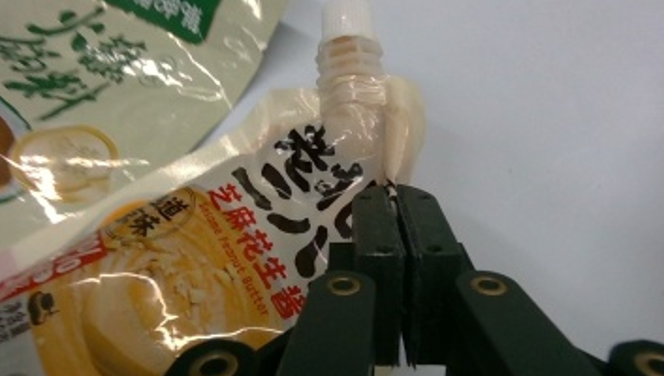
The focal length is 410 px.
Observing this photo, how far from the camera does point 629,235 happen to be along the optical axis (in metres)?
0.153

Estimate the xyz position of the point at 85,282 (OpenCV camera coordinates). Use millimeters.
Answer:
(-69, 27, 117)

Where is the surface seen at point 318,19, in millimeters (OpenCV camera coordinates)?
(-6, -81, 198)

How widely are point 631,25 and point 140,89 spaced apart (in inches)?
10.02

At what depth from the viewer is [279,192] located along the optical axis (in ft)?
0.411

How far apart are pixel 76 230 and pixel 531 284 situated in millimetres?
152

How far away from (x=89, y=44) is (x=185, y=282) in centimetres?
11.5

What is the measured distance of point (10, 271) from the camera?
0.395ft

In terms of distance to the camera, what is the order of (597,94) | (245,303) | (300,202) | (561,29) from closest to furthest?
(245,303)
(300,202)
(597,94)
(561,29)

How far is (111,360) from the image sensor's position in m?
0.109

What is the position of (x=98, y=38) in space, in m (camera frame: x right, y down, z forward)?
(-0.095, -0.061, 0.173)

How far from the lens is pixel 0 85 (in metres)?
0.146

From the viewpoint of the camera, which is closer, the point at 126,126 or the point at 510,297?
the point at 510,297

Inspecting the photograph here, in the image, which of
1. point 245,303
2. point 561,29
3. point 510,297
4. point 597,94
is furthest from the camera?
point 561,29

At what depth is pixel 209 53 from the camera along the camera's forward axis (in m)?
0.175

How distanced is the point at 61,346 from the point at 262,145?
0.079 metres

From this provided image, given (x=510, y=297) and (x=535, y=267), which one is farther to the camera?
(x=535, y=267)

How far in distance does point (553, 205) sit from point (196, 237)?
0.133 meters

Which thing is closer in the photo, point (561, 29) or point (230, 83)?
point (230, 83)

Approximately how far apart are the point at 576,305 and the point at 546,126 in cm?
8.0

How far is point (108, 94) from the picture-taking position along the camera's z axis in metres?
0.158

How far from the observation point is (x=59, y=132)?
0.468ft

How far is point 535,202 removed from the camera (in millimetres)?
157
